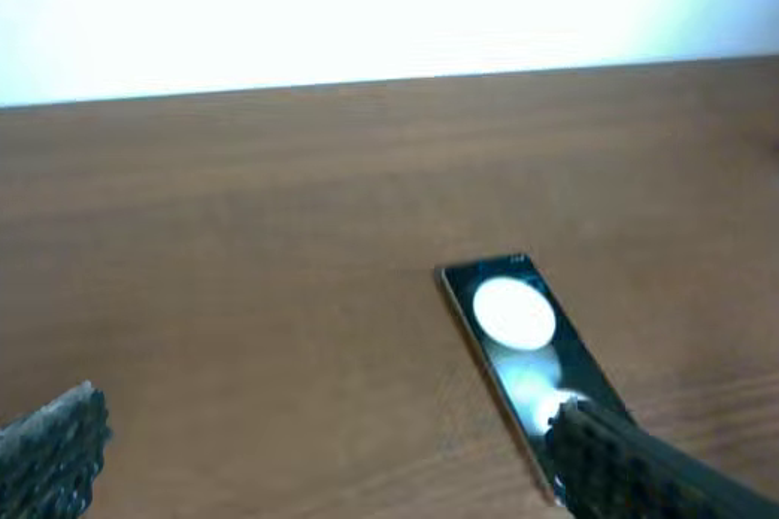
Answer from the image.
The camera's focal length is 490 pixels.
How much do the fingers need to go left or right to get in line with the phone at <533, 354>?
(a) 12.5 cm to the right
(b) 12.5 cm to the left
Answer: a
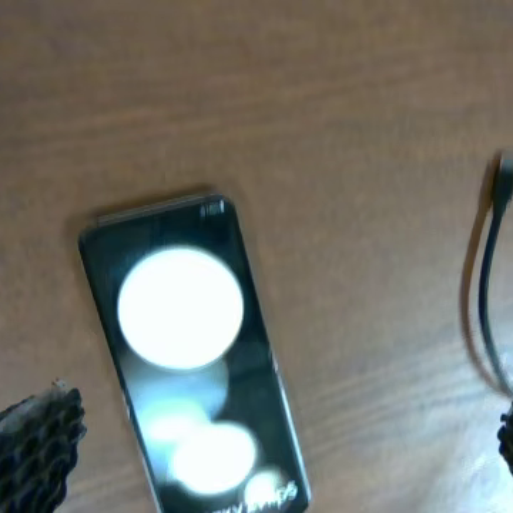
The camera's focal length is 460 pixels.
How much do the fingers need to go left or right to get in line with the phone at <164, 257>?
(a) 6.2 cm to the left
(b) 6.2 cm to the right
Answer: a
